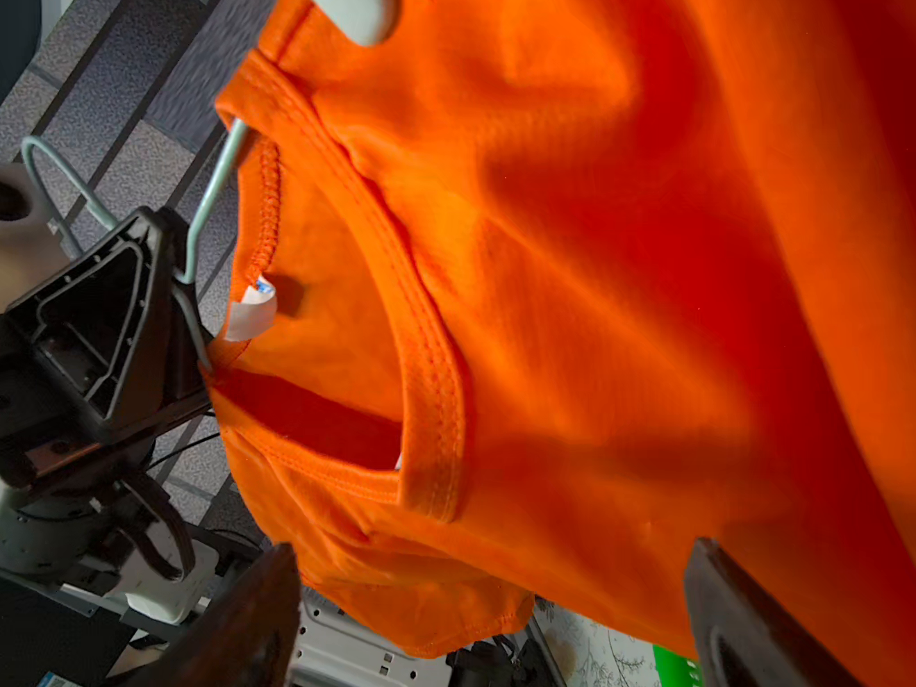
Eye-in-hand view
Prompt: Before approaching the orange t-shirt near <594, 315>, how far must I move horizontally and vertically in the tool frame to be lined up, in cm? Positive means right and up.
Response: [2.0, 4.5]

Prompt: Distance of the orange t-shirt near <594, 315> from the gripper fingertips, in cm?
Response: 5.2

